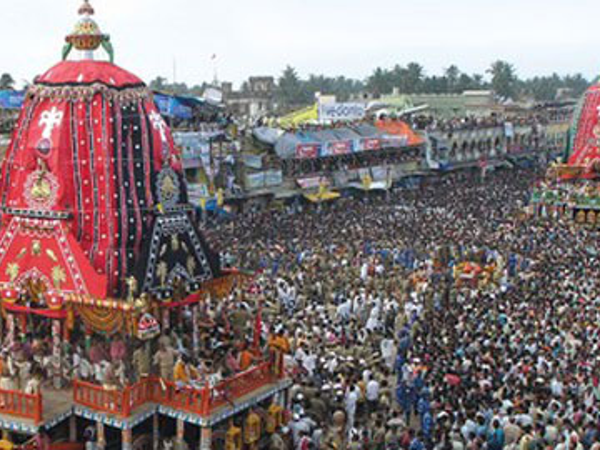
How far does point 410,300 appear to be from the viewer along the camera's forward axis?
85.5 ft

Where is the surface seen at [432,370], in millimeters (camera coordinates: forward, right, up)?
(19435, 2475, -2752)

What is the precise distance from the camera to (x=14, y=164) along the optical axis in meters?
14.6

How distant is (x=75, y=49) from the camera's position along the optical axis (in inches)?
580

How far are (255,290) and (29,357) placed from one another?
40.0 ft

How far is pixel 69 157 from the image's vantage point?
552 inches

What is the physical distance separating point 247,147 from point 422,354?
28838 mm

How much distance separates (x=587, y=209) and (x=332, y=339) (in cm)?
2490

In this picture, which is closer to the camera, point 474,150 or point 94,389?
point 94,389

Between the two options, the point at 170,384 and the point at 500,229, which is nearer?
the point at 170,384

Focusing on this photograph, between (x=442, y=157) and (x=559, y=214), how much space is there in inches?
778

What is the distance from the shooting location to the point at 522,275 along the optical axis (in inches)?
1174

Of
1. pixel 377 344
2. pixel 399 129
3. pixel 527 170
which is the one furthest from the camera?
pixel 527 170

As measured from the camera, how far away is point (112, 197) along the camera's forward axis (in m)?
14.0

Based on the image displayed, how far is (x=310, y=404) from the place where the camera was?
1747 cm

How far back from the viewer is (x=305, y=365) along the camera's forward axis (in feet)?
63.3

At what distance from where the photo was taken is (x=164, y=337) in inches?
556

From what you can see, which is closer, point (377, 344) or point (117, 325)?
point (117, 325)

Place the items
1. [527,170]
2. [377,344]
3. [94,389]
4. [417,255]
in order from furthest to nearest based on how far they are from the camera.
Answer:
[527,170], [417,255], [377,344], [94,389]

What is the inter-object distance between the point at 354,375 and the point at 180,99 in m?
26.9

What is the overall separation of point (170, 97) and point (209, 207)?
5.60 meters

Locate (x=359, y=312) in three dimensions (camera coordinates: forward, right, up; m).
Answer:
(24.56, 1.40, -2.10)

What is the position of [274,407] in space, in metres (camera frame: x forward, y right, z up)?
(14.87, -0.38, -2.68)
